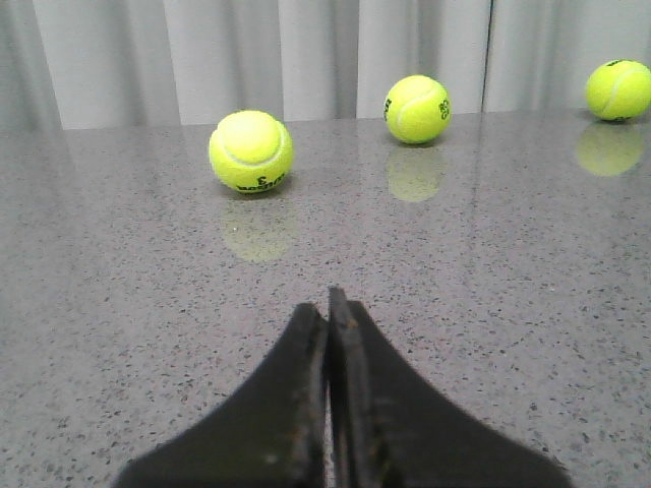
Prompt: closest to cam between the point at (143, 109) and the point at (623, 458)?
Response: The point at (623, 458) is in front.

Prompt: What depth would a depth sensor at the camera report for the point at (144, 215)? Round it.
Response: It's roughly 41 cm from the lens.

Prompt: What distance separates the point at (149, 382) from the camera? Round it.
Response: Roughly 23 cm.

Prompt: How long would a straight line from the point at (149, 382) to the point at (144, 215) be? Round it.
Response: Just about 21 cm.

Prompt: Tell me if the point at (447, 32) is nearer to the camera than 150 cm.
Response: yes

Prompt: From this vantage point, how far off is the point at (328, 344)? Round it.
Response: 11 cm from the camera.

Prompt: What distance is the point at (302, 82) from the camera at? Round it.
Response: I'd estimate 63 cm.

